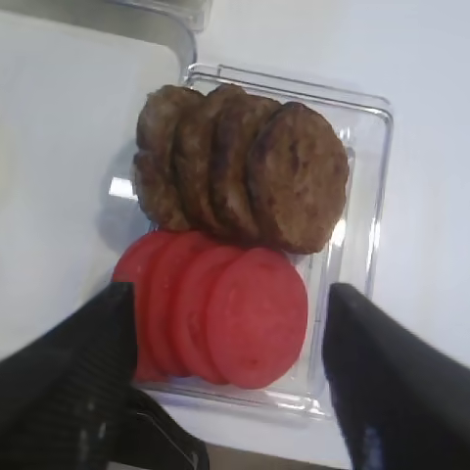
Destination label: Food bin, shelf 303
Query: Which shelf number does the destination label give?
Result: Shelf 303
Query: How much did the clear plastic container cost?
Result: The photo can't show that.
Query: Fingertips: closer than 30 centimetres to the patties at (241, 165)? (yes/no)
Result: yes
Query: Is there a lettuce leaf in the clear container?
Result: No, there isn't.
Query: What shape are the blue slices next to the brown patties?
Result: The slices are round, but they are red rather than blue.
